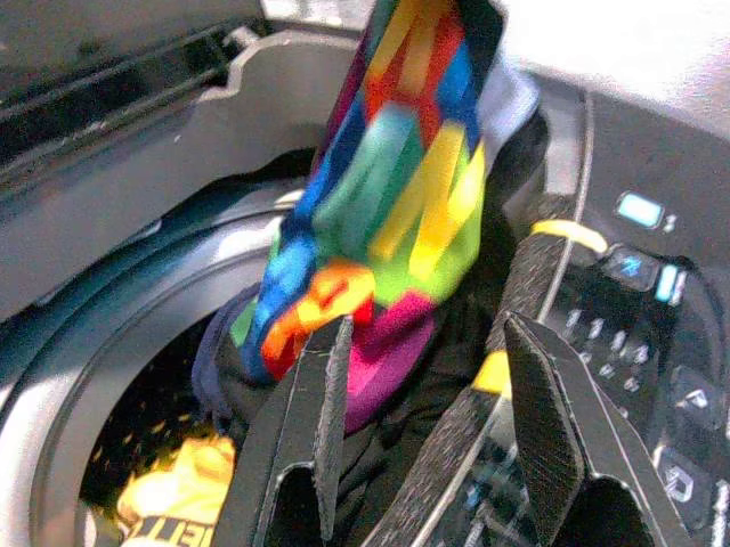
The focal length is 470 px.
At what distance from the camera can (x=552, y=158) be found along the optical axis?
257 millimetres

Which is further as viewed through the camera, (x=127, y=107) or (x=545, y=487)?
(x=127, y=107)

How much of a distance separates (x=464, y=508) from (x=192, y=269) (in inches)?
15.32

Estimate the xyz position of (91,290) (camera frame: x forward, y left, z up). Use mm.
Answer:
(379, 227, -14)

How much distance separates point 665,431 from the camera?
0.152 m

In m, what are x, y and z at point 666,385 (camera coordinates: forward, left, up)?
(0.163, -0.105, -0.040)

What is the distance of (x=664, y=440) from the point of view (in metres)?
0.150

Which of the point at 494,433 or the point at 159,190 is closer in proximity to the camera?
the point at 494,433

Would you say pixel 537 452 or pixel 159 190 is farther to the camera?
pixel 159 190

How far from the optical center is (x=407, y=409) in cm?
22.5

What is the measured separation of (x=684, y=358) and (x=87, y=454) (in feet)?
1.513

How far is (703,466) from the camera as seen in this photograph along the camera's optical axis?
146mm

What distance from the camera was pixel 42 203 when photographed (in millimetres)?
287

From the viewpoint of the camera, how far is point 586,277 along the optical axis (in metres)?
0.193

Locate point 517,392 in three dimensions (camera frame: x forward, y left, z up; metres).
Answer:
(0.096, -0.031, -0.025)

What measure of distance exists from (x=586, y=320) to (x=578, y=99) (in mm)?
180

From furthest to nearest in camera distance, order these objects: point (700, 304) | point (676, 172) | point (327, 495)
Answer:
point (676, 172), point (700, 304), point (327, 495)

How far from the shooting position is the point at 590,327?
0.577ft

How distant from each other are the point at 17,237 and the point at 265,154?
19.3cm

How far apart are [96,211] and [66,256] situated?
3.7 cm

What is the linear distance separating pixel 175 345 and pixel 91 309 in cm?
11.3

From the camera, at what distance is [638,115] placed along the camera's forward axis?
285 millimetres

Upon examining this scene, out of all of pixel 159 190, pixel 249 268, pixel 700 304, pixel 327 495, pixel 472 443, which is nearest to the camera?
pixel 327 495
